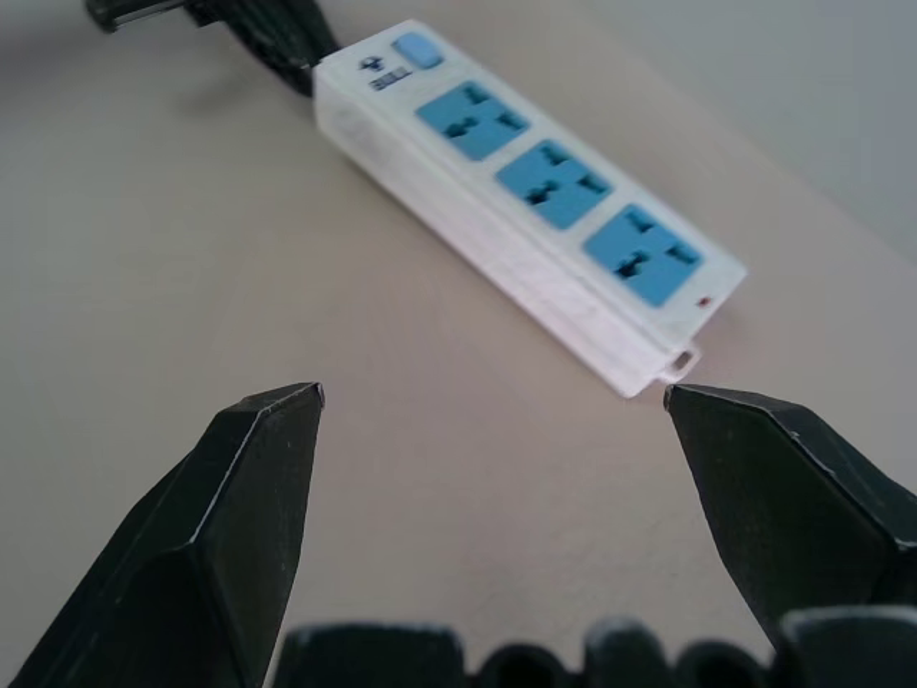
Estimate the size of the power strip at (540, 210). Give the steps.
True size ≈ 18.5 cm
Endpoints: (348, 47), (691, 337)
Size in the image = √((691 - 348)² + (337 - 47)²) = 449 px
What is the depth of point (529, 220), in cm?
21.8
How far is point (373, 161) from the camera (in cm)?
24.4
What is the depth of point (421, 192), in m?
0.237
